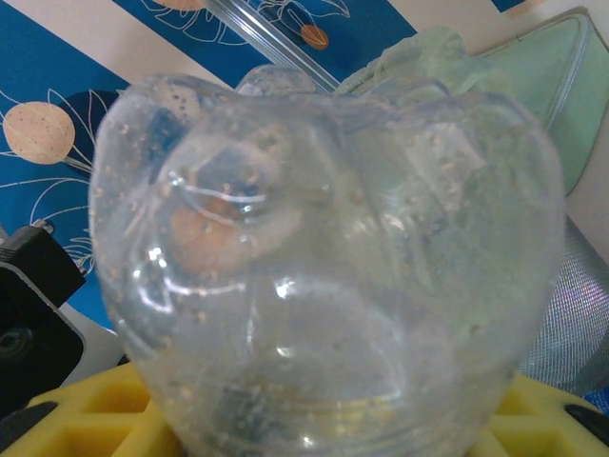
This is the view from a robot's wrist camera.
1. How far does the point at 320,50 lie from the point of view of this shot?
The camera is 74.5 centimetres from the point at 320,50.
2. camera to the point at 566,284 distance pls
27.5 centimetres from the camera.
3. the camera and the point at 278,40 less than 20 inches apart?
no
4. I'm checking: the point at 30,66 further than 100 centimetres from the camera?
no
